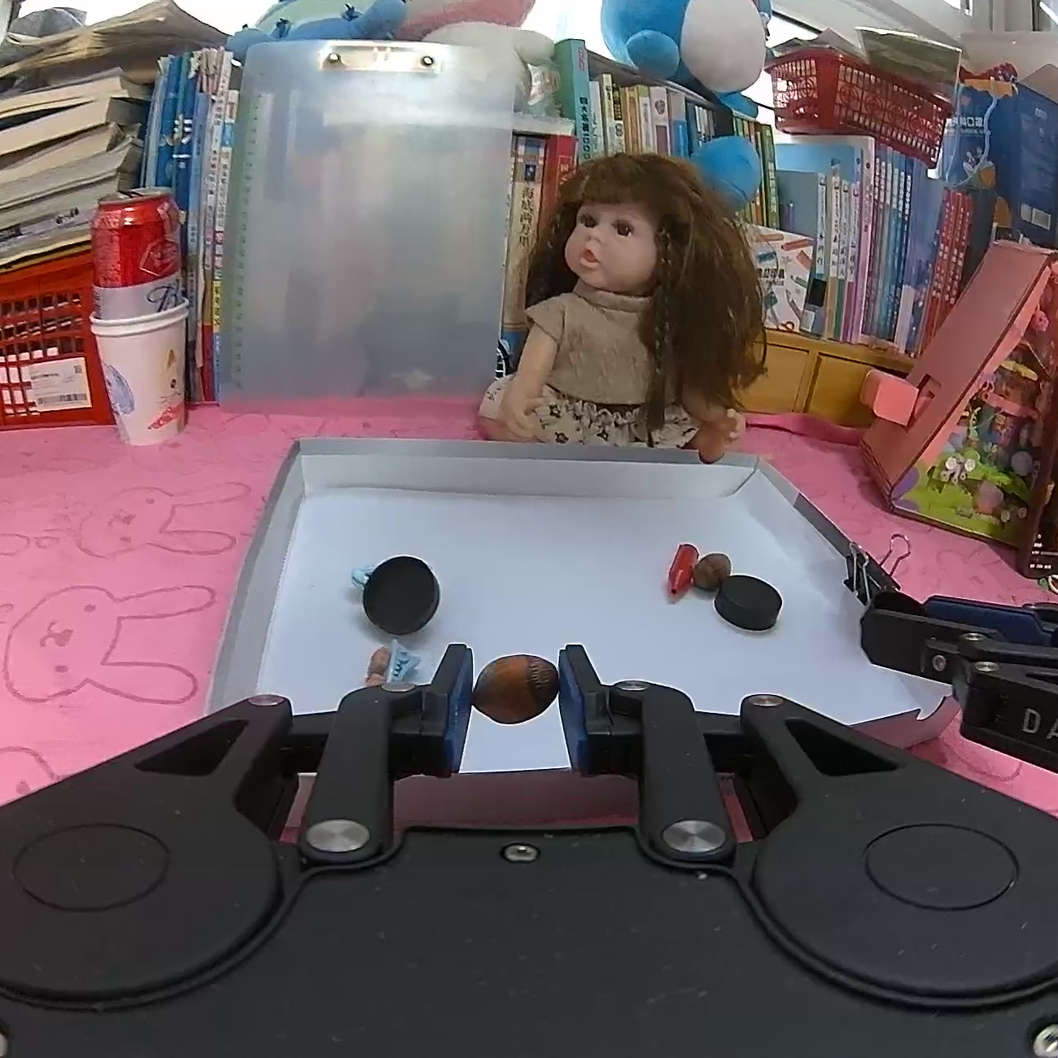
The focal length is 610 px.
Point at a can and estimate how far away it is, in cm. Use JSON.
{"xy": [136, 225], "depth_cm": 30.5}
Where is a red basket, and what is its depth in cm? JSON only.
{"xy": [823, 89], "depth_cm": 46.4}
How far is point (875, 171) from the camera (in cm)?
48.9
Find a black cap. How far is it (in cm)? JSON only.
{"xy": [402, 592], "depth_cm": 25.4}
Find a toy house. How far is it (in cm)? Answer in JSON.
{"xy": [950, 449], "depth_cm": 39.5}
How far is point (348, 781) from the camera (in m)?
0.070
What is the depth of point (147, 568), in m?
0.269
